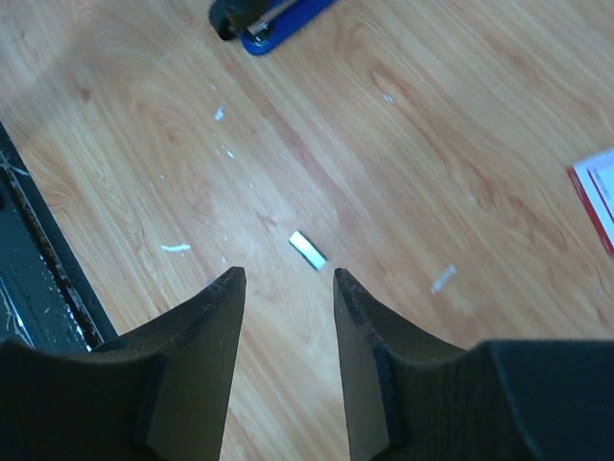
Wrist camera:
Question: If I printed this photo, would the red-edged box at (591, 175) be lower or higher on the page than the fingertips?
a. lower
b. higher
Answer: b.

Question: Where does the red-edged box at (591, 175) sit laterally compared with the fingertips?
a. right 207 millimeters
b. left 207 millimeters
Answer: a.

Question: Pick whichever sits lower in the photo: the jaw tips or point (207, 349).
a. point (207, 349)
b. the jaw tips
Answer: a.

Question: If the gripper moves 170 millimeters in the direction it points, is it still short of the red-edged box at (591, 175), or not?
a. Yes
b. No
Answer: b.

